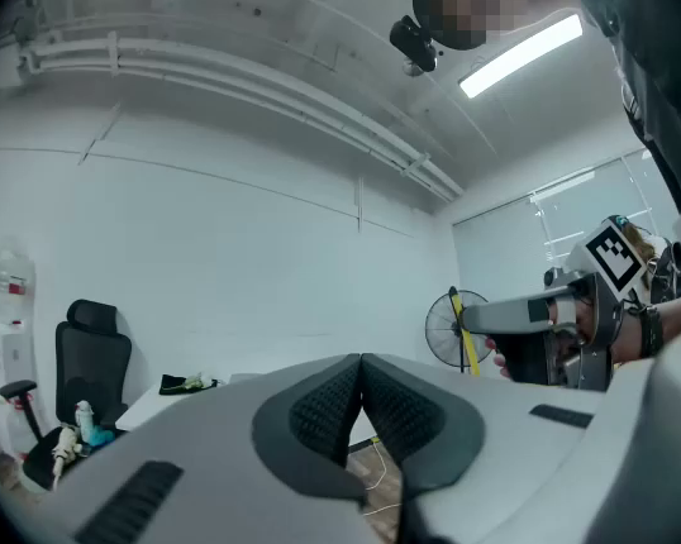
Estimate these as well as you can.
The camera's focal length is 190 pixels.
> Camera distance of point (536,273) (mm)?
1407
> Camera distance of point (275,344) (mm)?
1239
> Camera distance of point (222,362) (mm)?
1048
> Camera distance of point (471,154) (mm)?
2094
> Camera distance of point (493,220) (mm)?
1871
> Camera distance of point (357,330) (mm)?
1576
